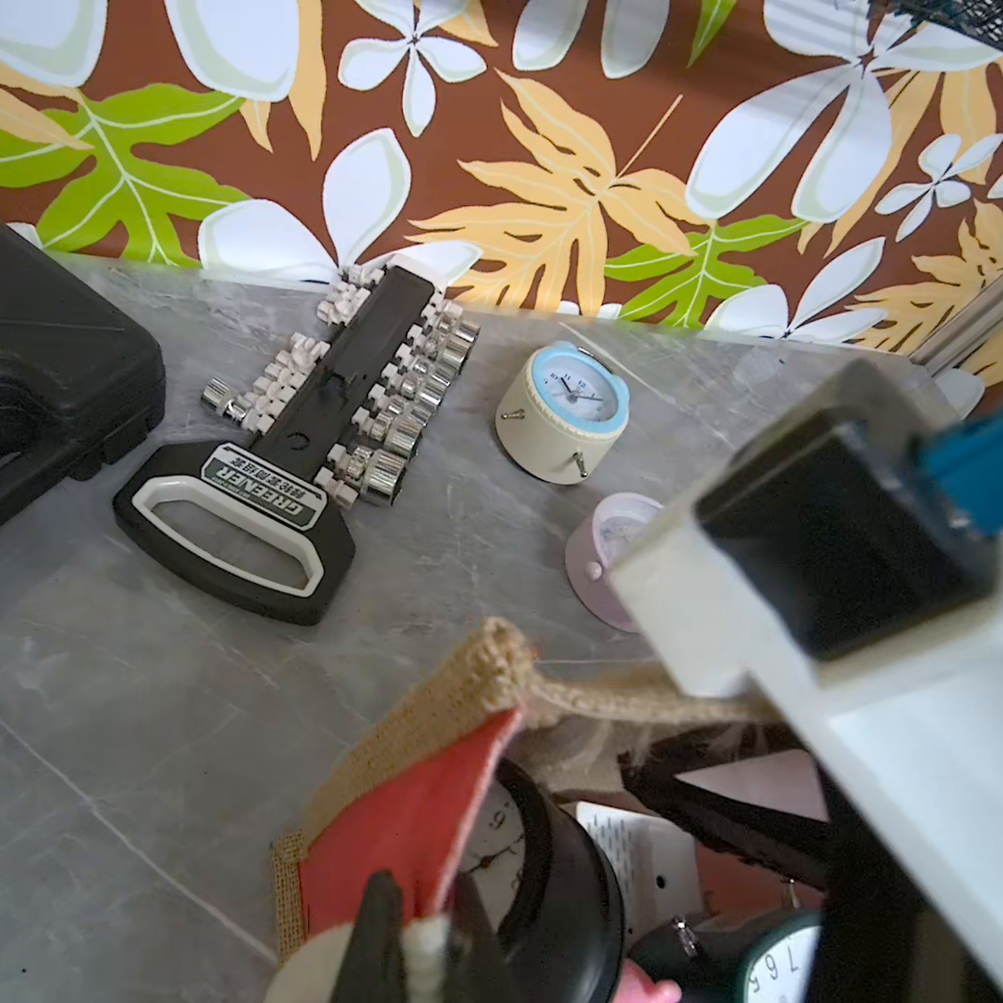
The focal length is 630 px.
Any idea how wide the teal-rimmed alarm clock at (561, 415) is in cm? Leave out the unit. 7.8
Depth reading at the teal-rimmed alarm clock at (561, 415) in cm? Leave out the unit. 42.0
